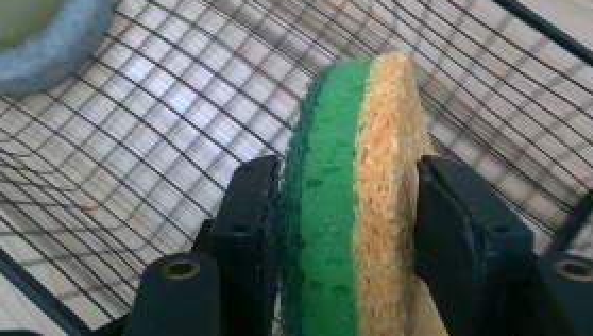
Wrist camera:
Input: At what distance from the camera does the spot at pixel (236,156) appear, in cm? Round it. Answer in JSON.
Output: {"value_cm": 20}
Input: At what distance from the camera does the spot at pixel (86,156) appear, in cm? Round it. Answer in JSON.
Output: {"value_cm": 21}
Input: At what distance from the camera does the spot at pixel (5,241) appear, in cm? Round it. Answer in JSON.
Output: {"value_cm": 20}
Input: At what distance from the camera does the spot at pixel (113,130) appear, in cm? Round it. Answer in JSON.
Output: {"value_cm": 21}
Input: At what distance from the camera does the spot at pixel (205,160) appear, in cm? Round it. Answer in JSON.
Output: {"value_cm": 20}
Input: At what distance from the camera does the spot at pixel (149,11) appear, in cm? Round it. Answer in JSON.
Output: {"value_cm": 22}
